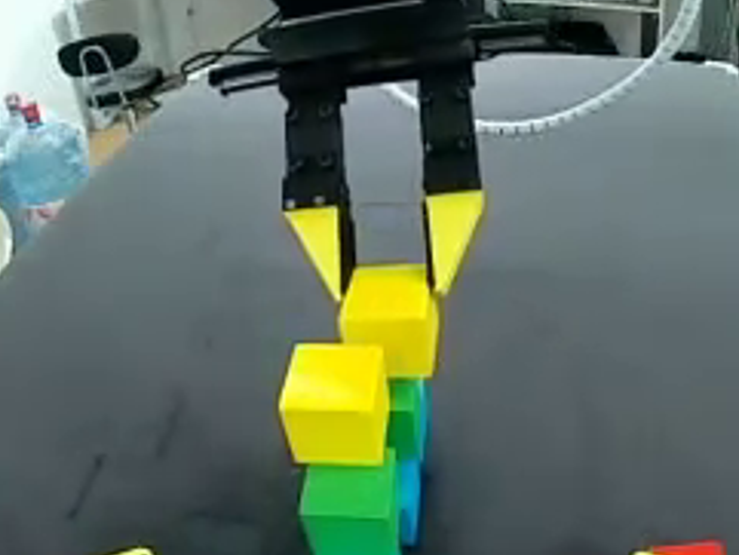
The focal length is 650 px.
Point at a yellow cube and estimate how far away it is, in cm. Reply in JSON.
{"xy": [390, 311], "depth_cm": 22.5}
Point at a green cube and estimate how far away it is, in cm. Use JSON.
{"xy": [348, 504], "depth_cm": 20.7}
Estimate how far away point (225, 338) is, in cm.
37.0
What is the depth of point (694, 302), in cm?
36.0
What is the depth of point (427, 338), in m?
0.229
